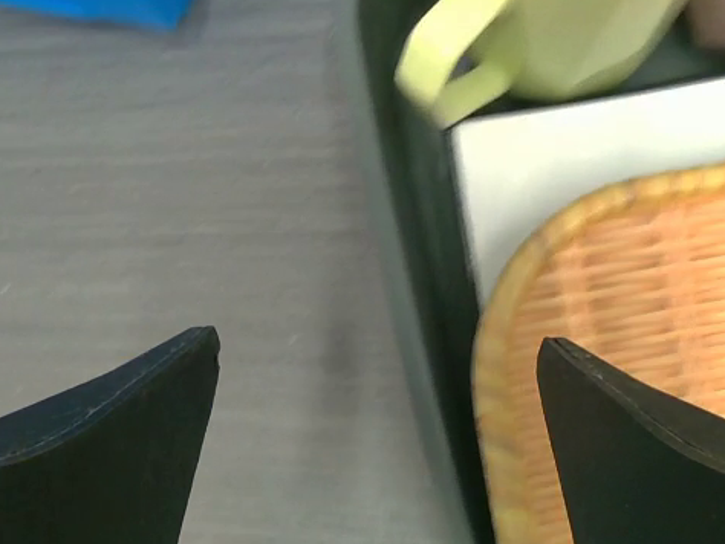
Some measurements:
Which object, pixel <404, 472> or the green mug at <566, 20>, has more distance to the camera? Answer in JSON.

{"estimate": "pixel <404, 472>"}

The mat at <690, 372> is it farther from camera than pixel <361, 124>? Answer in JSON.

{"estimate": false}

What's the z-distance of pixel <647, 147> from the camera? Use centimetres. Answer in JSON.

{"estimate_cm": 21.0}

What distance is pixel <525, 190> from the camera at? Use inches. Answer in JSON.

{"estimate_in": 8.3}

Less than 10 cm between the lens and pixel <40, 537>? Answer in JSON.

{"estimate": true}

